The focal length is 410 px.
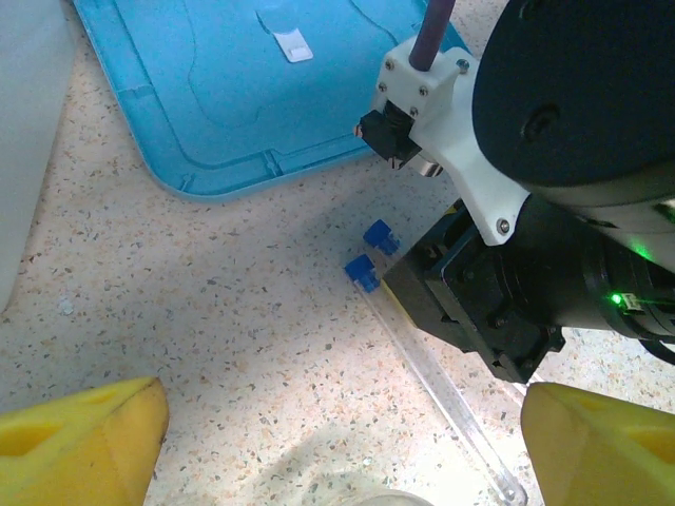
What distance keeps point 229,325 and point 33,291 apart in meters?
0.10

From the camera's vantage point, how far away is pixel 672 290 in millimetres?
115

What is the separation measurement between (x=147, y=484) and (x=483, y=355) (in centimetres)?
12.5

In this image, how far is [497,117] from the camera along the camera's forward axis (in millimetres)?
73

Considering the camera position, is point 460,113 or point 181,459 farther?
point 181,459

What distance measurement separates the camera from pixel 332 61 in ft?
0.95

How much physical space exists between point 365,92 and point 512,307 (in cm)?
19.3

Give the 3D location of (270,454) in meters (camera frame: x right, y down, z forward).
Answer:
(-0.034, 0.102, 0.205)

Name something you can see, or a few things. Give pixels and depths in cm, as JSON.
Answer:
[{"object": "blue lid", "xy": [212, 105], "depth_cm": 25.8}, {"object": "gripped tube", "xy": [382, 235], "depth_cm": 25.3}]

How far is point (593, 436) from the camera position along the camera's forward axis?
0.07m

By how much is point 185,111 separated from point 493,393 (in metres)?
0.25

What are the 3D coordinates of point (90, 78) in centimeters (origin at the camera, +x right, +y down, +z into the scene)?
(-15.3, -10.8, 25.1)

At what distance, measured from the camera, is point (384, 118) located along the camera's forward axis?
0.15 m

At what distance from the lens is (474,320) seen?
15.0cm

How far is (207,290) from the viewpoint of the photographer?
8.87 inches

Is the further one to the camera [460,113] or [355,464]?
[355,464]

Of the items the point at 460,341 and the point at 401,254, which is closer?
the point at 460,341

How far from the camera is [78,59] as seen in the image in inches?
9.99
